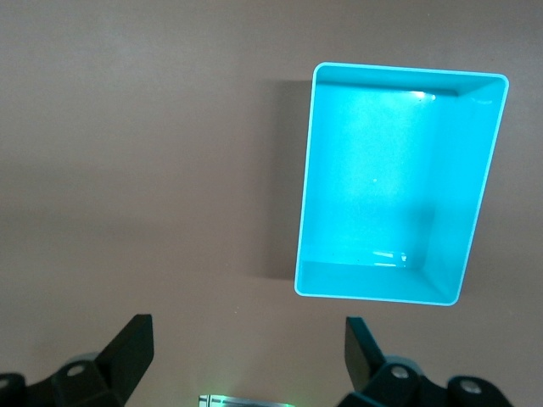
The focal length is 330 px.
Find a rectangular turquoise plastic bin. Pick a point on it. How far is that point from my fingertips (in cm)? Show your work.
Where the fingertips would meet: pixel (251, 324), depth ~ 16.4 cm
Rectangular turquoise plastic bin: pixel (402, 139), depth ~ 51.5 cm
Ahead = object depth - fingertip depth = 51.5 - 16.4 = 35.1 cm
Right of the fingertips ~ 21.4 cm
Down from the fingertips ~ -16.3 cm
Straight-line distance = sqrt(ahead**2 + right**2 + down**2) = sqrt(35.1**2 + 21.4**2 + (-16.3)**2) = 44.2 cm
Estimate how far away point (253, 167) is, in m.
0.536
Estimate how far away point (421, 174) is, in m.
0.527
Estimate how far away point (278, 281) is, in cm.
58.6
